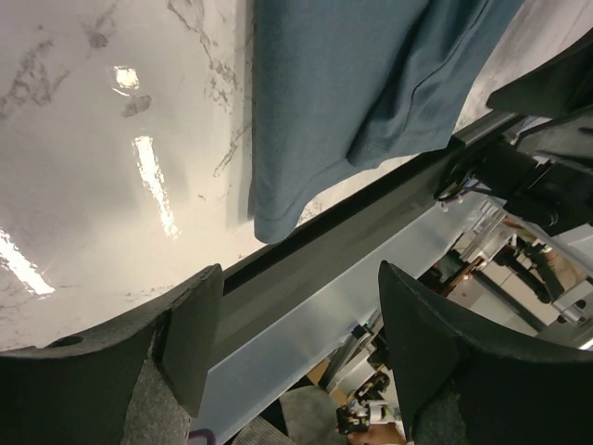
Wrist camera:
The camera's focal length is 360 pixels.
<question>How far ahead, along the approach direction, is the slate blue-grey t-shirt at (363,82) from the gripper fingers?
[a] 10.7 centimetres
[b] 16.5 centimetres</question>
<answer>[a]</answer>
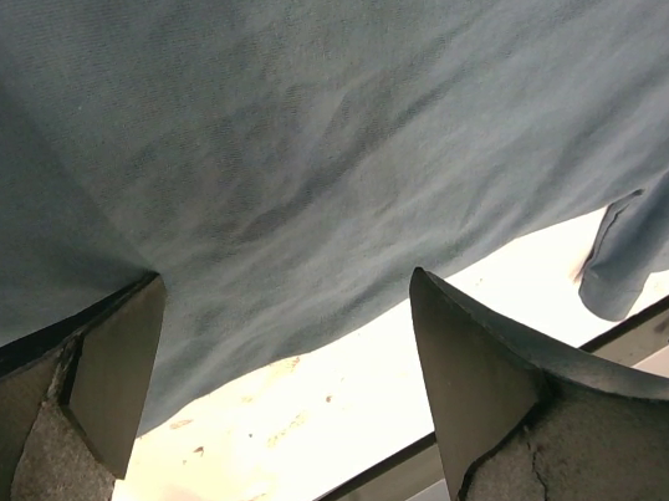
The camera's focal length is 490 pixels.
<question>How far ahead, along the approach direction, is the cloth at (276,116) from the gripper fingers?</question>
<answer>2.3 centimetres</answer>
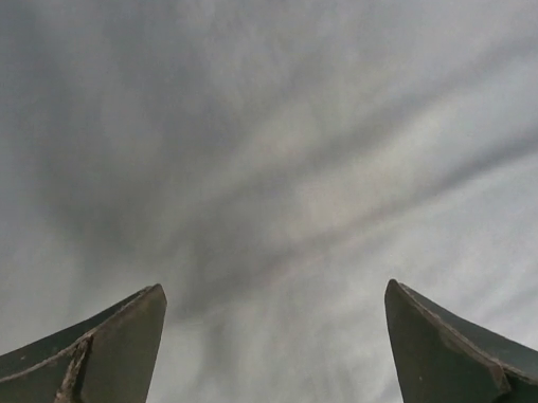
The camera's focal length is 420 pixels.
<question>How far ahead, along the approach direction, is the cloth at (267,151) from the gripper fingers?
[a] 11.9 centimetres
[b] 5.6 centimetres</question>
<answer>[b]</answer>
